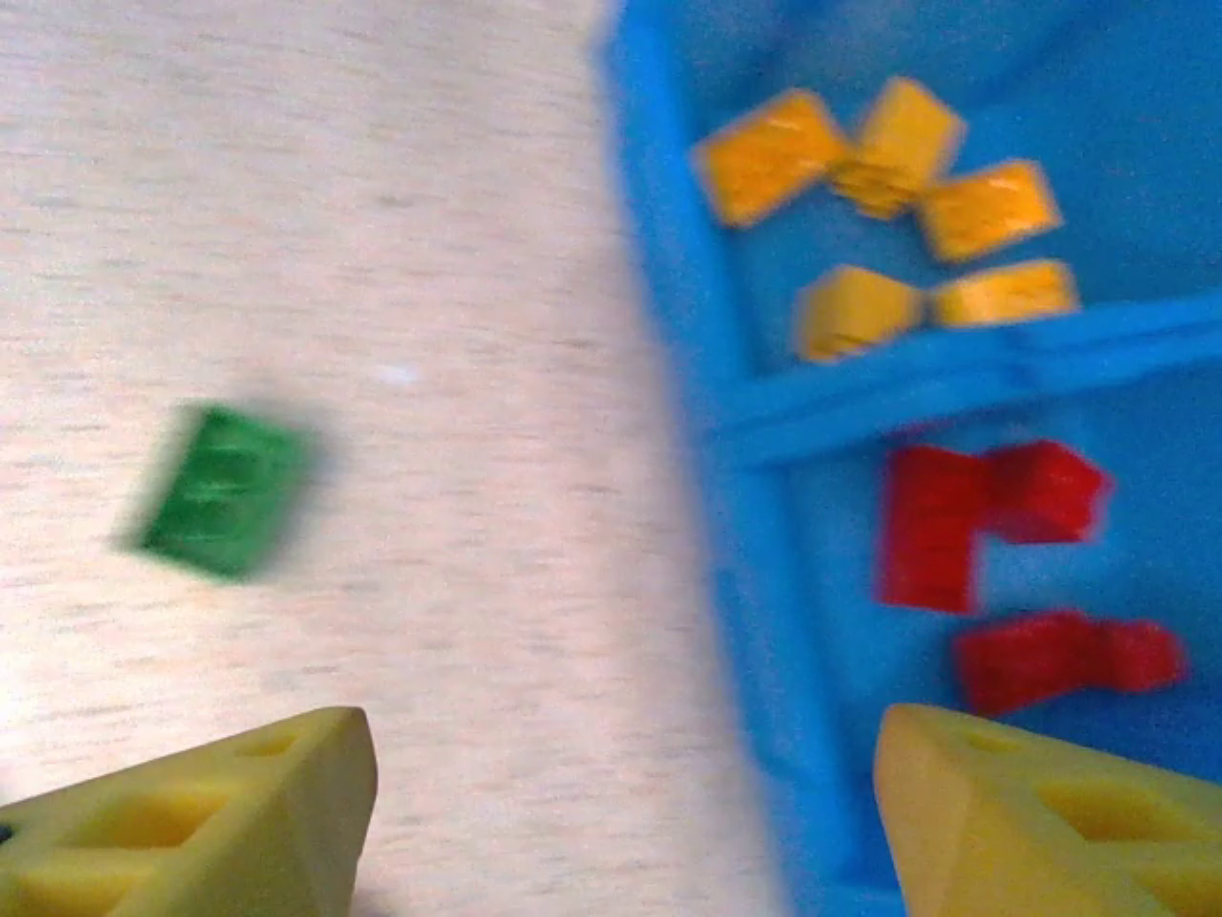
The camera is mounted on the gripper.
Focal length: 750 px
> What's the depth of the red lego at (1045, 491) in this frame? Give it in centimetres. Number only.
29
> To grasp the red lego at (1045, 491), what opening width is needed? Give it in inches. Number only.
2
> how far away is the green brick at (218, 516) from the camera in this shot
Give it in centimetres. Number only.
22
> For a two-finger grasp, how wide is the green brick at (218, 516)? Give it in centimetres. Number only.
4
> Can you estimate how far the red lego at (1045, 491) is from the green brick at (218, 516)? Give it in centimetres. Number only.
30
